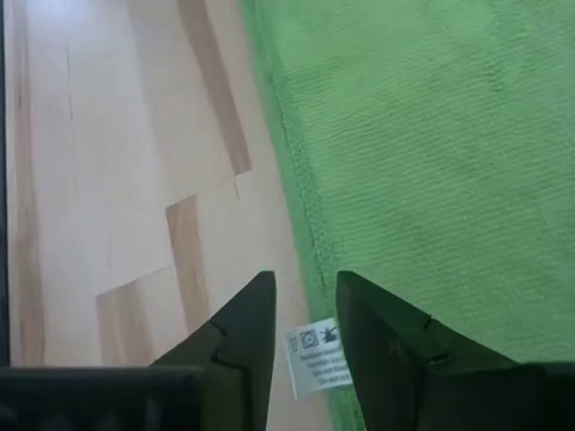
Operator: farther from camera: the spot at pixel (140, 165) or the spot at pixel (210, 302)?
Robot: spot at pixel (140, 165)
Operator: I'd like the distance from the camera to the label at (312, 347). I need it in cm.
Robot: 13.3
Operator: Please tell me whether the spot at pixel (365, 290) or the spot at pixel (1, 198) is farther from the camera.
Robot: spot at pixel (1, 198)
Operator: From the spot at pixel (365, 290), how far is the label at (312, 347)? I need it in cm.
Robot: 5.1
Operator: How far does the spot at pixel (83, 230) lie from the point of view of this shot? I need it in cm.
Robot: 18.0
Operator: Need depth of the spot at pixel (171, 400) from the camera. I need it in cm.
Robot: 3.4
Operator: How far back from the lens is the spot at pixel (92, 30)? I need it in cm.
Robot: 21.5
